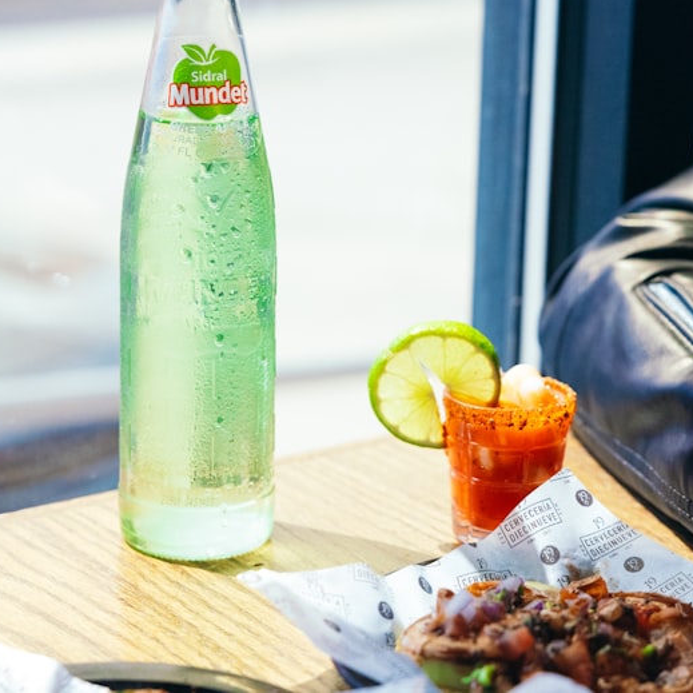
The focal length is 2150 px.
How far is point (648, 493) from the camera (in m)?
0.87
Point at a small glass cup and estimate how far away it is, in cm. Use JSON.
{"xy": [502, 455], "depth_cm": 82.4}
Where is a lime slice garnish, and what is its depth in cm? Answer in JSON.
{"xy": [417, 387], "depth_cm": 85.3}
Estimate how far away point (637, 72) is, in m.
1.11
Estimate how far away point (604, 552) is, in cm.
78.7
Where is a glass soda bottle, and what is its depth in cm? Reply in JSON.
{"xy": [199, 271], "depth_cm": 80.3}
